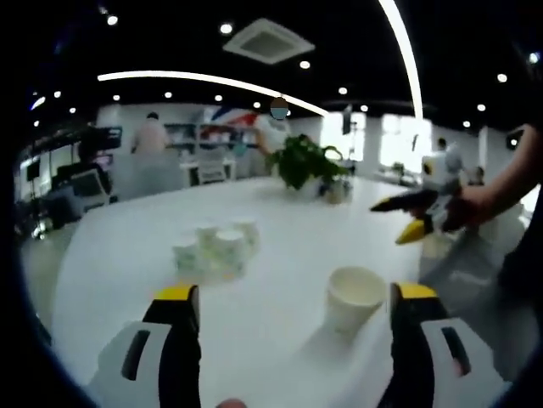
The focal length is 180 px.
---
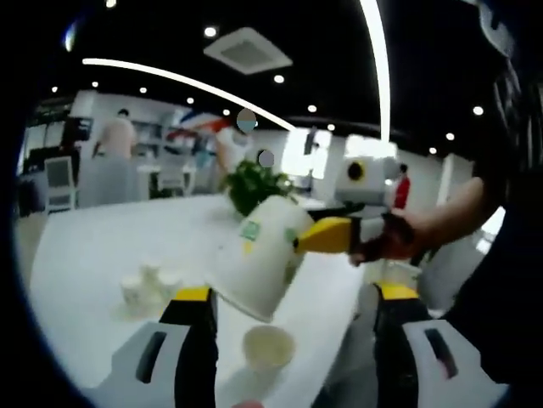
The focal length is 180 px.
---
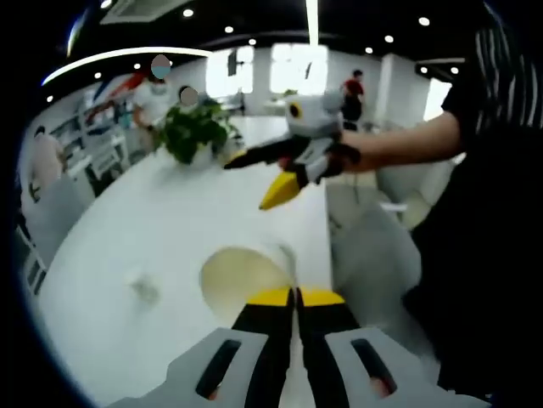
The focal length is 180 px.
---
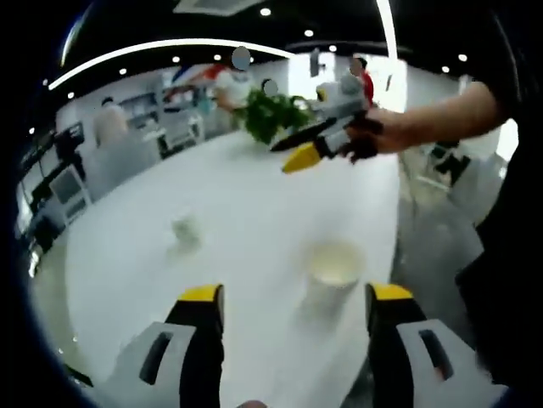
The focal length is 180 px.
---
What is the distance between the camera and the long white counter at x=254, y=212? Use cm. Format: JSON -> {"result_cm": 45.5}
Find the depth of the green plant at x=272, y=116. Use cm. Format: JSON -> {"result_cm": 67.2}
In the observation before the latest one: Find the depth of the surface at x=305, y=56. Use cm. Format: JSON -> {"result_cm": 365.9}
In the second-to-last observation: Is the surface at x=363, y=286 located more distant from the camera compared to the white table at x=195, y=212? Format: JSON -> {"result": false}
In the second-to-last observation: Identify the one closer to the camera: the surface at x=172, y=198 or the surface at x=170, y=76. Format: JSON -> {"result": "surface at x=172, y=198"}
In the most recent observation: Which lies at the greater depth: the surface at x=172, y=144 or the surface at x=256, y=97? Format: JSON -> {"result": "surface at x=172, y=144"}
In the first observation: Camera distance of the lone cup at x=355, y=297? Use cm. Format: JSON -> {"result_cm": 18.5}
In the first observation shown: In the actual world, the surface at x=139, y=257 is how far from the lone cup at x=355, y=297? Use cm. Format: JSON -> {"result_cm": 46.1}
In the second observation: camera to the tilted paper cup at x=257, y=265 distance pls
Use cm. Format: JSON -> {"result_cm": 11.0}
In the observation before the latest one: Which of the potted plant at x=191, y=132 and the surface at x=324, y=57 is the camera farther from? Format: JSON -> {"result": "surface at x=324, y=57"}
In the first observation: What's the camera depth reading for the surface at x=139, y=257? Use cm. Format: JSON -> {"result_cm": 31.3}
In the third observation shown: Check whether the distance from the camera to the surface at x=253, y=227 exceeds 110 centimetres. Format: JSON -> {"result": false}
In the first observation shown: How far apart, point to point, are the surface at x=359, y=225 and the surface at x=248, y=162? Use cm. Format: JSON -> {"result_cm": 294.5}
